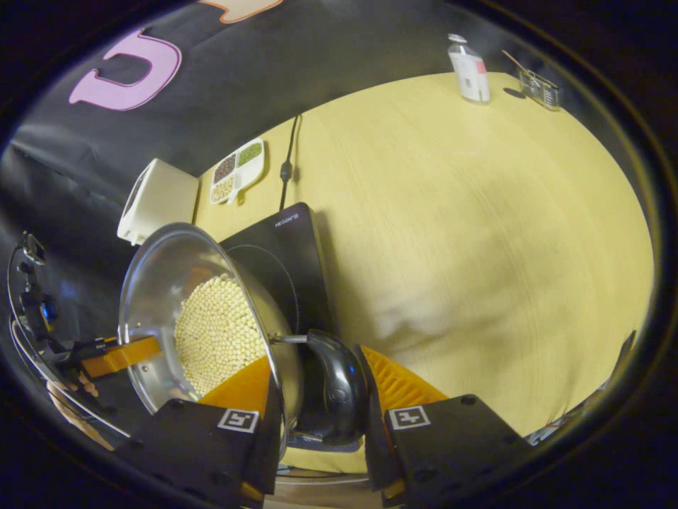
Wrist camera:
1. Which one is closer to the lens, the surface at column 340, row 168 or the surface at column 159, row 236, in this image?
The closer one is the surface at column 159, row 236.
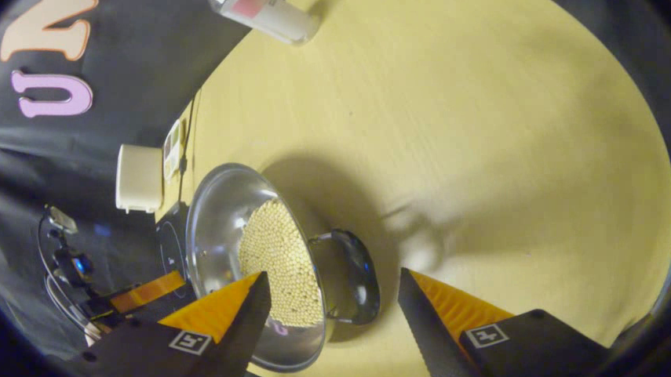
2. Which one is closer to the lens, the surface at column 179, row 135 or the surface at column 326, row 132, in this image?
The closer one is the surface at column 326, row 132.
